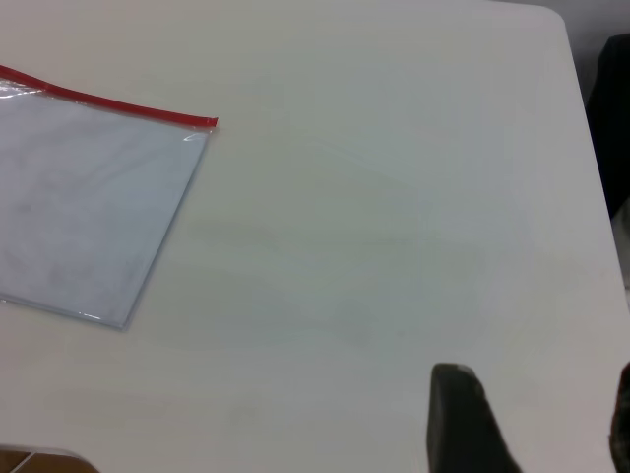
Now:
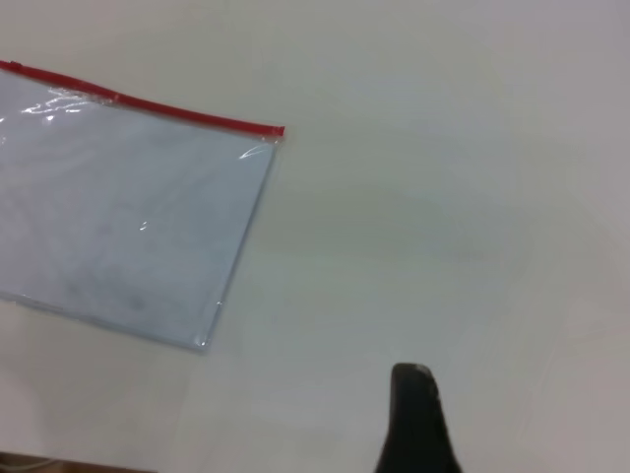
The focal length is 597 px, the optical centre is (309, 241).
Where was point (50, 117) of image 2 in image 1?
out of view
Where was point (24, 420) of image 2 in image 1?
out of view
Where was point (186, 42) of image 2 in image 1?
[122, 42]
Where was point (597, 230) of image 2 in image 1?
[515, 220]
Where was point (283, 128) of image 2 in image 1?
[216, 119]
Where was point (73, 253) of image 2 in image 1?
out of view
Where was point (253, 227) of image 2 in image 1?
[182, 210]
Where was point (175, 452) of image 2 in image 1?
[86, 431]
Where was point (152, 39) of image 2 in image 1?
[87, 38]
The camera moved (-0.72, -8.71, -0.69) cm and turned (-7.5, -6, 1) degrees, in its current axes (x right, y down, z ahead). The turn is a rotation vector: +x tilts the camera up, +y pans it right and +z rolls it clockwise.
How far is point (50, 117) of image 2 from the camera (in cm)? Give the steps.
Match in image 1: out of view, so can't triangulate
Depth ≈ 62.4 cm
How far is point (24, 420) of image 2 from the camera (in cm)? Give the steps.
Match in image 1: out of view, so can't triangulate
Depth ≈ 49.8 cm
